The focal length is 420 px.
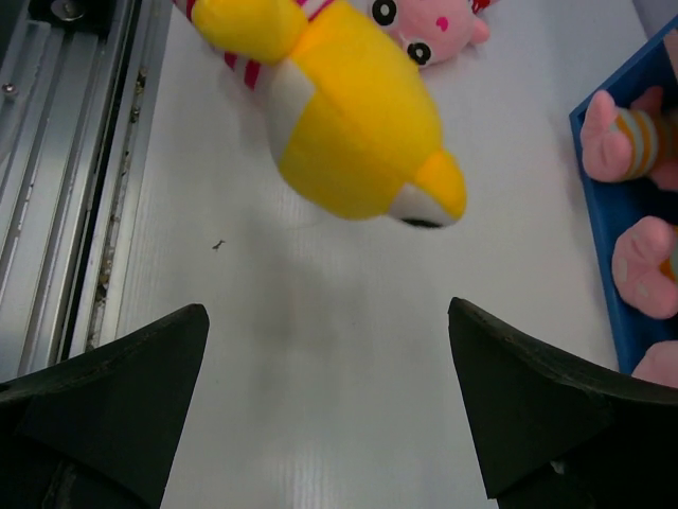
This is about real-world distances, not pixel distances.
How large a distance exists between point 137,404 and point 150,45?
0.439 metres

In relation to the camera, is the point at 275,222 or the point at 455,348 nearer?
the point at 455,348

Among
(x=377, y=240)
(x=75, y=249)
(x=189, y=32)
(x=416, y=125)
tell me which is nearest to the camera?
(x=416, y=125)

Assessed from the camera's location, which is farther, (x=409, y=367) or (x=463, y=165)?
(x=463, y=165)

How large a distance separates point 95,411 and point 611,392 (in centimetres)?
9.5

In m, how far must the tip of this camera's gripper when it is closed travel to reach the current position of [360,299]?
0.231

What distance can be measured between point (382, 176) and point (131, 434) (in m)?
0.134

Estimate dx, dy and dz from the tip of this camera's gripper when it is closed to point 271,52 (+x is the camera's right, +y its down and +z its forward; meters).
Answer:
(-0.023, -0.101, 0.018)

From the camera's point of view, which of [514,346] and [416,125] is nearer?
[514,346]

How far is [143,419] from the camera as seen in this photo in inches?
4.01

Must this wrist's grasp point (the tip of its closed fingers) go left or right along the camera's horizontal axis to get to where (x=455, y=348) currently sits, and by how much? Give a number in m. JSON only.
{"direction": "right", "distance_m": 0.044}

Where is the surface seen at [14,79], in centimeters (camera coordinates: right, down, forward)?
(-29.6, -16.1, 37.4)

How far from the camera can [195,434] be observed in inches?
12.12

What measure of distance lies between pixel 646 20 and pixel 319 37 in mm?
757

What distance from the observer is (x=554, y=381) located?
7.6cm

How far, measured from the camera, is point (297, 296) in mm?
366

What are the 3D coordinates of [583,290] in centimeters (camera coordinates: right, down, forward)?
(25.9, 3.5, 44.4)

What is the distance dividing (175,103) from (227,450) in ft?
1.049

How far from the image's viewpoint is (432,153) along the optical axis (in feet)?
0.612

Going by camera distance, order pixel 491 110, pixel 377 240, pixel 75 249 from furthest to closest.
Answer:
pixel 491 110
pixel 377 240
pixel 75 249

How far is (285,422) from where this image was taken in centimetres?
32.6

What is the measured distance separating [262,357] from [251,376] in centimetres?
1.7

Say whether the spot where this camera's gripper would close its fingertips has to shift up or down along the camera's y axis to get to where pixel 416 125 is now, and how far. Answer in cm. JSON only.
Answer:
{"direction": "up", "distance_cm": 7.6}

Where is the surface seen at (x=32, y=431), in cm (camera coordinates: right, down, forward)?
(-4.9, 2.8, 6.6)

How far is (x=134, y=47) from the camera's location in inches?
16.60

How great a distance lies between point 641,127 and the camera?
1.463 ft

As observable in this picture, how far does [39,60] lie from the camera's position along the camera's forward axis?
387mm
